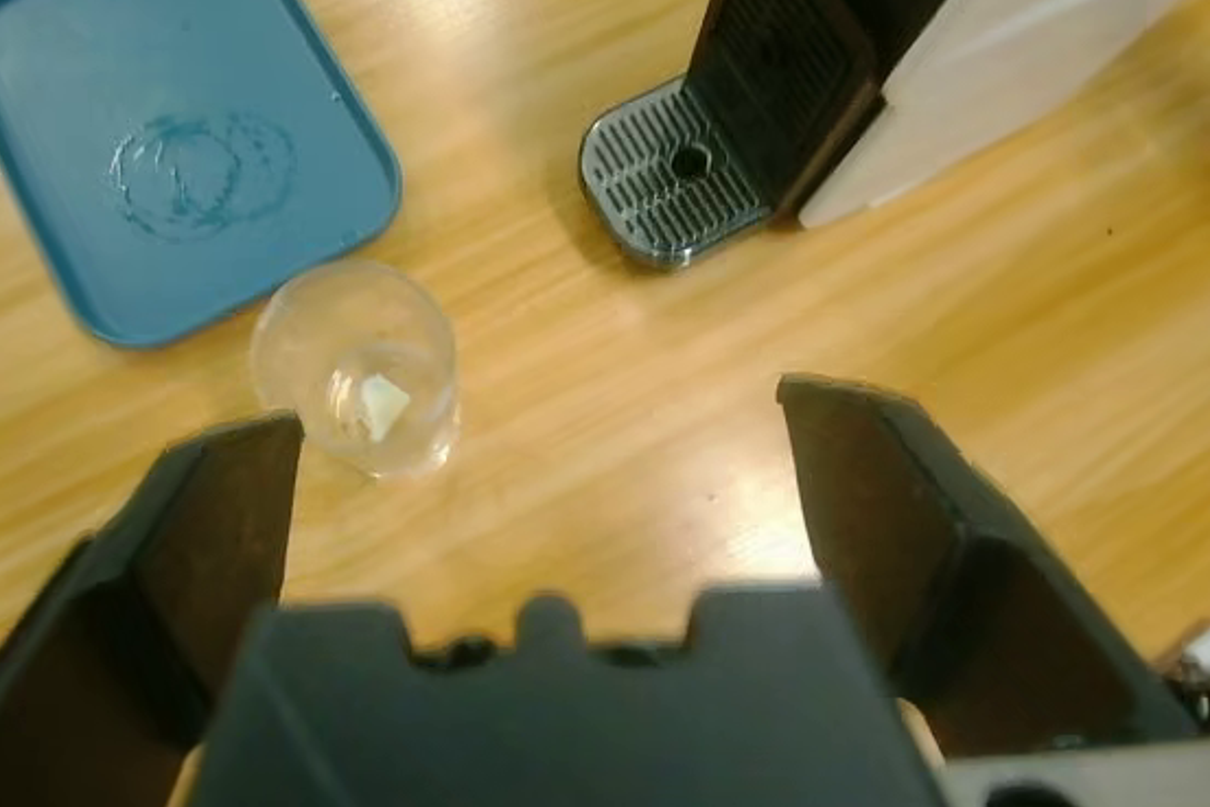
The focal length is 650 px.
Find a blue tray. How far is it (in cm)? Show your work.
Position in the image: (193, 154)
Edge pixels: (12, 186), (317, 34)
Span in the image = √((317 − 12)² + (186 − 34)²) = 341 px
Real span ≈ 17.0 cm
Distance from the camera = focal length × real span ÷ span in the image = 650 × 17.0 ÷ 341 = 32.4 cm
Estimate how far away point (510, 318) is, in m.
0.33
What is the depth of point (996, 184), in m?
0.35
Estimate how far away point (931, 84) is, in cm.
23.1
